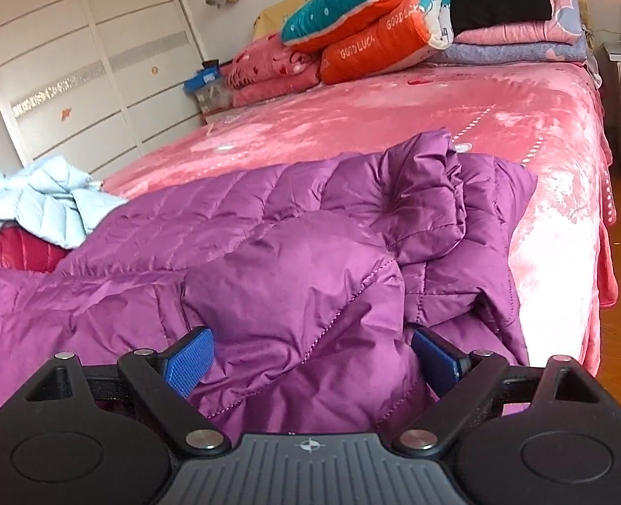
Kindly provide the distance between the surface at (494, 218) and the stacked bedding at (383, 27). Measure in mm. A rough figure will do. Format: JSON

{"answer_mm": 1114}

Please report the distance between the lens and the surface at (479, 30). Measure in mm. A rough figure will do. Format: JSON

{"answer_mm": 931}

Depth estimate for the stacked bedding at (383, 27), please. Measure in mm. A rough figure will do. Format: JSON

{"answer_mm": 1034}

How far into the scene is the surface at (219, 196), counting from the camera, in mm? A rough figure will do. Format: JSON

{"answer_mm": 332}

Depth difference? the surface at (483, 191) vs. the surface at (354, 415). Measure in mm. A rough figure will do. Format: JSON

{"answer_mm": 110}

